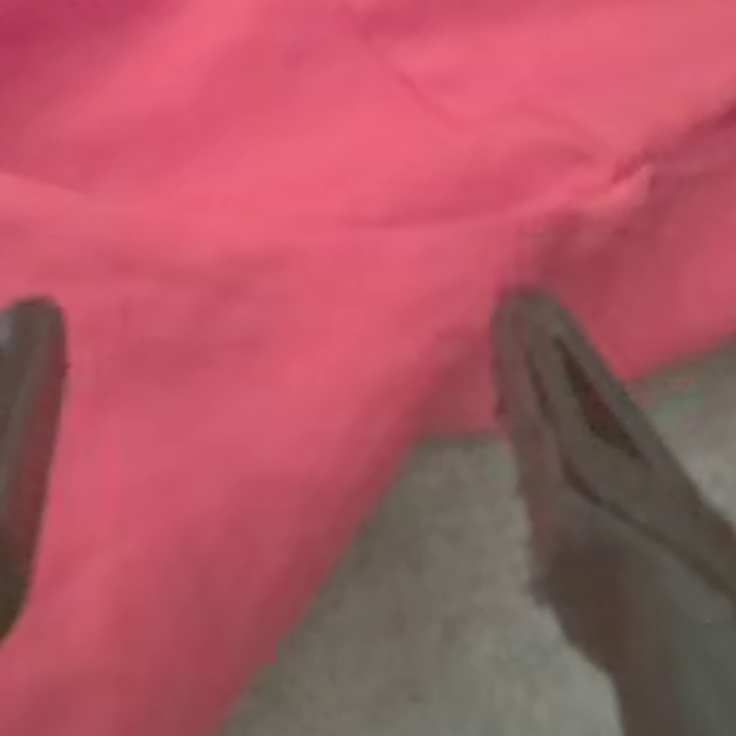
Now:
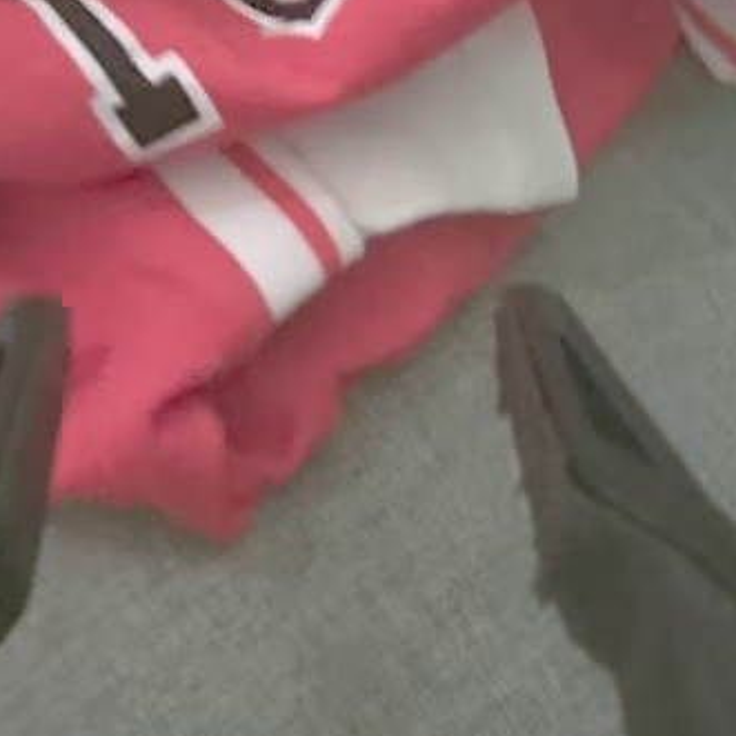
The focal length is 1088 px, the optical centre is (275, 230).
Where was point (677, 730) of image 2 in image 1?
on the gripper
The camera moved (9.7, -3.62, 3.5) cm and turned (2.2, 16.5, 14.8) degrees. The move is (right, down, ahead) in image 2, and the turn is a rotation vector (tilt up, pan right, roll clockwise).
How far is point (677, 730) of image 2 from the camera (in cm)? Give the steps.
Match in image 1: it moves with the camera, so can't triangulate
Estimated depth ≈ 6.9 cm
